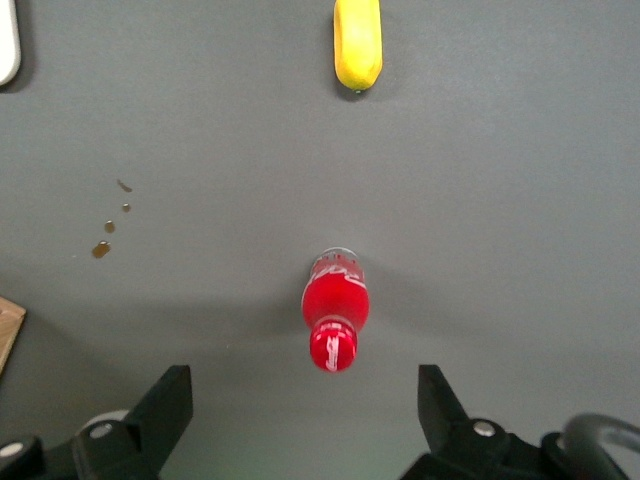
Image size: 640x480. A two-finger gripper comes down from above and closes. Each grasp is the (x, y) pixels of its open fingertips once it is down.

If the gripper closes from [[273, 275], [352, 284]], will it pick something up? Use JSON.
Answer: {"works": false, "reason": "misses"}

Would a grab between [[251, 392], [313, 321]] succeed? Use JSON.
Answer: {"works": false, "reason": "finger_hits_object"}

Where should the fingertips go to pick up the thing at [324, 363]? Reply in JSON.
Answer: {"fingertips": [[295, 329], [373, 331]]}

